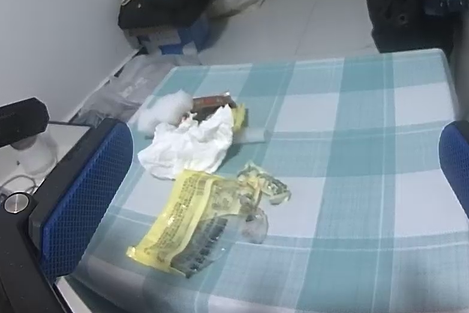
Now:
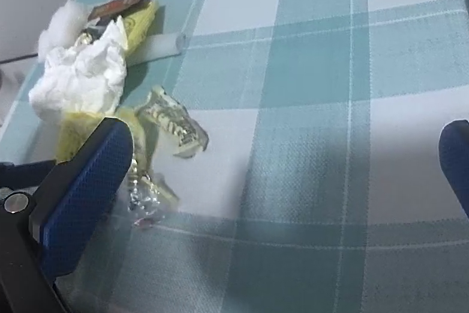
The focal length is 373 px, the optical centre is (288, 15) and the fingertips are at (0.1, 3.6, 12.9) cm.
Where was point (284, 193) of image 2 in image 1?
[343, 222]
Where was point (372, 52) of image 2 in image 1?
[397, 148]
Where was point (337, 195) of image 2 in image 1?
[375, 222]
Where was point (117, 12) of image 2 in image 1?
[213, 106]
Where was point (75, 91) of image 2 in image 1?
[189, 151]
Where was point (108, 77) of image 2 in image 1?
[217, 144]
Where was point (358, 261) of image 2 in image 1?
[389, 256]
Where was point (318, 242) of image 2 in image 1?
[364, 247]
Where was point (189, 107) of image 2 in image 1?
[276, 174]
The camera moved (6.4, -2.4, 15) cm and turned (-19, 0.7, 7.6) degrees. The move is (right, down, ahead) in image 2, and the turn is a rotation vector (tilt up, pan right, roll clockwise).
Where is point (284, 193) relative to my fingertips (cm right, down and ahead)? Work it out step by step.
Same point in image 1: (343, 222)
Lens distortion: too large to triangulate
Depth by eye ≈ 18.0 cm
Right of the camera ≈ -0.2 cm
Down from the camera ≈ 9.4 cm
From the fingertips = (right, down, depth) - fingertips = (-0.2, 9.4, 18.0) - (0.1, 3.6, 12.9) = (-0.3, 5.8, 5.1) cm
Between the fingers? no
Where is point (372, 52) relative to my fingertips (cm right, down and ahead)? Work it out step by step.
Same point in image 1: (397, 148)
Lens distortion: too large to triangulate
Depth by eye ≈ 22.5 cm
Right of the camera = (x - centre x) · depth / focal length = (372 - 288) · 22.5 / 373 = 5.1 cm
Down from the camera = (y - centre y) · depth / focal length = (52 - 15) · 22.5 / 373 = 2.2 cm
From the fingertips = (right, down, depth) - fingertips = (5.1, 2.2, 22.5) - (0.1, 3.6, 12.9) = (5.0, -1.4, 9.6) cm
Between the fingers? no
